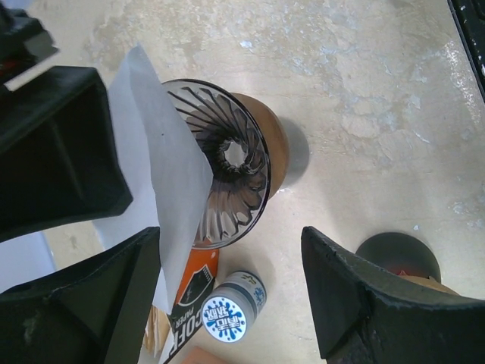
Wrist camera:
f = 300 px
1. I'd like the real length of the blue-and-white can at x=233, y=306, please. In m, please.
0.092
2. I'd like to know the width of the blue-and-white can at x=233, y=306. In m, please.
0.060
